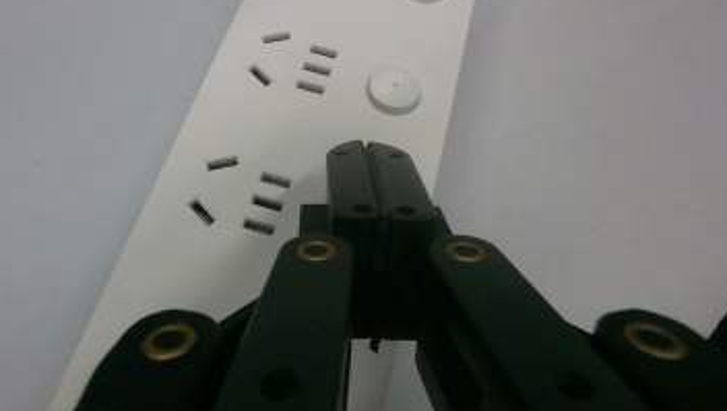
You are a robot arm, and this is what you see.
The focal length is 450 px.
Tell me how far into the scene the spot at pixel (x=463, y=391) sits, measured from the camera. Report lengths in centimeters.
6.8 cm.
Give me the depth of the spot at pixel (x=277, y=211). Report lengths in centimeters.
11.0 cm.
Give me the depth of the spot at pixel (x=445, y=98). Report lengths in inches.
5.1 in.
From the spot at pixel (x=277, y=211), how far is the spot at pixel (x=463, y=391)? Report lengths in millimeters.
61 mm.
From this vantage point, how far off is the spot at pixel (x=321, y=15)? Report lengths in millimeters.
135 mm.
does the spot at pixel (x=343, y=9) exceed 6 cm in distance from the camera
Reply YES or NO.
YES.
